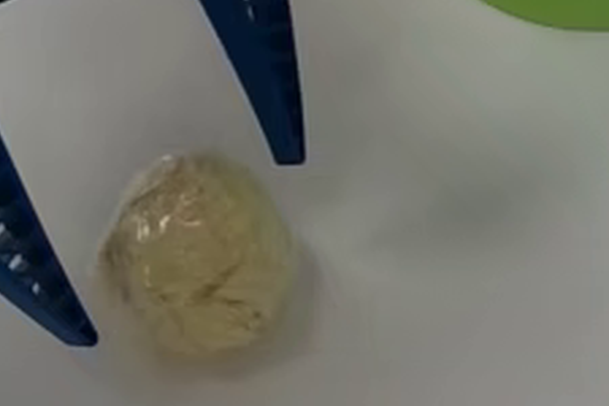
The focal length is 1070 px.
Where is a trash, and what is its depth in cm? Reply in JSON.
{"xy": [204, 261], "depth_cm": 33.6}
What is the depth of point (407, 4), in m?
0.474
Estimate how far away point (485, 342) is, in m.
0.371
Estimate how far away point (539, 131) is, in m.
0.428
